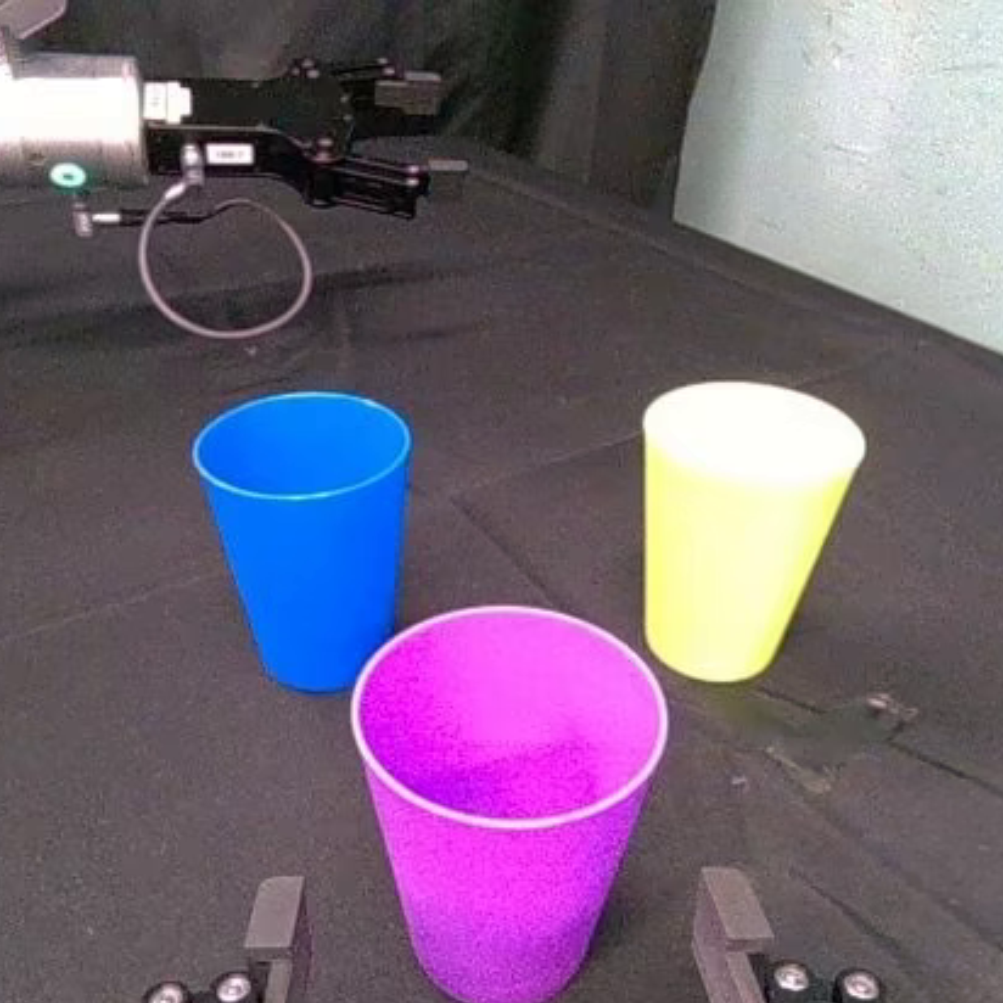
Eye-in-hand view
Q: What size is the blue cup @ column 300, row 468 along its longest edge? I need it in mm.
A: 95mm
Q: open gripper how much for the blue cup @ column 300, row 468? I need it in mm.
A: 52mm
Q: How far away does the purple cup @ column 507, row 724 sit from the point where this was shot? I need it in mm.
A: 235mm
